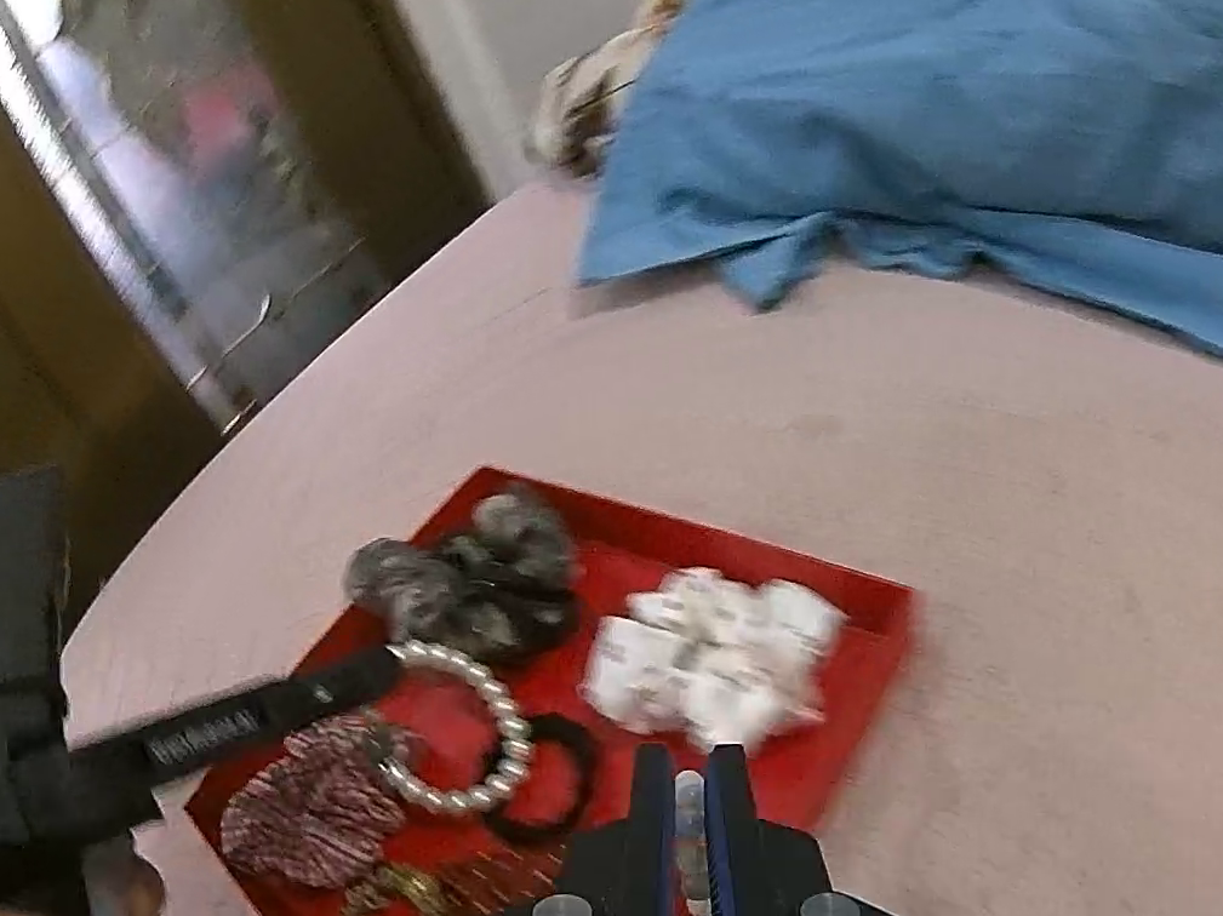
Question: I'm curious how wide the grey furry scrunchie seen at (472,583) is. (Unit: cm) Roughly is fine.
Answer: Probably around 9 cm.

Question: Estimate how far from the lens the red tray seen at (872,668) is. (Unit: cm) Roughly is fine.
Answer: Somewhere near 24 cm.

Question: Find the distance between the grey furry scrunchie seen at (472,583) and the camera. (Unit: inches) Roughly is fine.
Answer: Somewhere near 12 in.

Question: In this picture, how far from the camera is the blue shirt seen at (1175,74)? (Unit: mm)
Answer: 275 mm from the camera.

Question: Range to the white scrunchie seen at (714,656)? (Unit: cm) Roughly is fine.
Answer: Somewhere near 25 cm.

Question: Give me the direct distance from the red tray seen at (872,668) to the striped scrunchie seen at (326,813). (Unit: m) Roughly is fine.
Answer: The distance is about 0.22 m.

